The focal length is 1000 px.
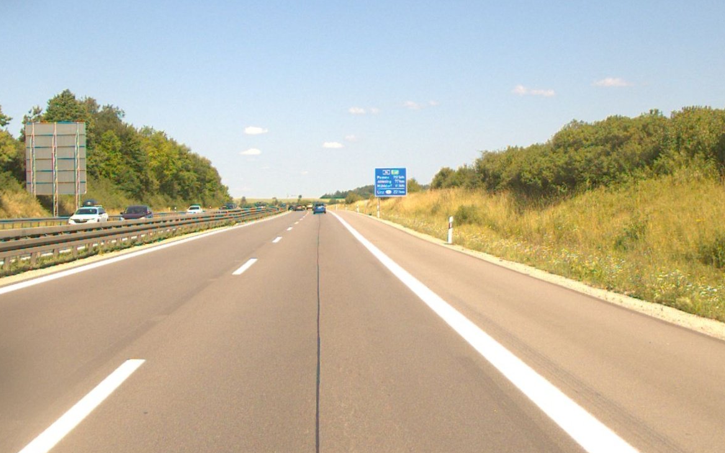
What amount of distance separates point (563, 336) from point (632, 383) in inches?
119

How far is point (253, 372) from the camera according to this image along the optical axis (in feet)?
29.8

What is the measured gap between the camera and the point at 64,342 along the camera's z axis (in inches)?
433

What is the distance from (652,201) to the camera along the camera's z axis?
2868cm

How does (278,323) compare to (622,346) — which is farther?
(278,323)

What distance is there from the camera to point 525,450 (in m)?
6.39

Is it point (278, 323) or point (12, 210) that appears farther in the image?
point (12, 210)

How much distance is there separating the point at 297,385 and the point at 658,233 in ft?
61.1

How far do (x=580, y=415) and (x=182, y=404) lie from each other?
2975 mm

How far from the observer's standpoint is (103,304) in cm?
1491

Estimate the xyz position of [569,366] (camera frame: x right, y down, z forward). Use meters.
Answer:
(1.97, 1.27, 9.61)

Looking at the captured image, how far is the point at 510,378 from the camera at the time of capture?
29.2ft

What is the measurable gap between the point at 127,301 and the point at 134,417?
8.35 meters

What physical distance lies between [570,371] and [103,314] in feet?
22.6

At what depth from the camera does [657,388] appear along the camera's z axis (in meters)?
8.56

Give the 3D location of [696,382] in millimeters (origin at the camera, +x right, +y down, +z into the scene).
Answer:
(2926, 1300, 8875)

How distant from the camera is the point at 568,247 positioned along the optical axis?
2733cm

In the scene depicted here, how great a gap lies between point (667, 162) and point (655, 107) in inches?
218

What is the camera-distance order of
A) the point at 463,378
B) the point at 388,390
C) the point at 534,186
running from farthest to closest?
the point at 534,186
the point at 463,378
the point at 388,390

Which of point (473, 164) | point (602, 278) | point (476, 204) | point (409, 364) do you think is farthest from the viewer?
point (473, 164)

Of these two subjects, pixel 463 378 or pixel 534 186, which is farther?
pixel 534 186

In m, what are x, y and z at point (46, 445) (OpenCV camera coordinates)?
(-1.98, 1.31, 6.30)

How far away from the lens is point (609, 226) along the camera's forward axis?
93.0ft
